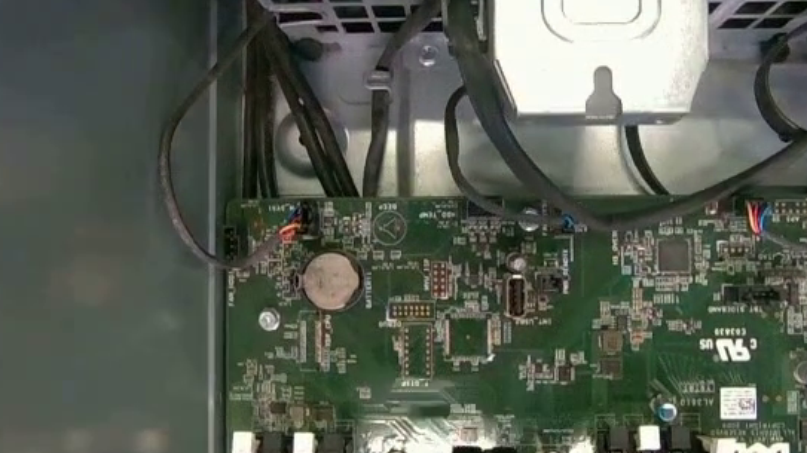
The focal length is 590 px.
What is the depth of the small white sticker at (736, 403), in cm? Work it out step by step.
Real size ≈ 1.3 cm
Opposite edges: (720, 403), (757, 403)
Apparent size = 757 - 720 = 37 px
Distance from the camera = focal length × real size / apparent size = 590 × 1.3 / 37 = 20.7 cm
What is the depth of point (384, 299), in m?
0.213
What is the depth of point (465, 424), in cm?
21.1
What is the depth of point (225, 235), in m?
0.207
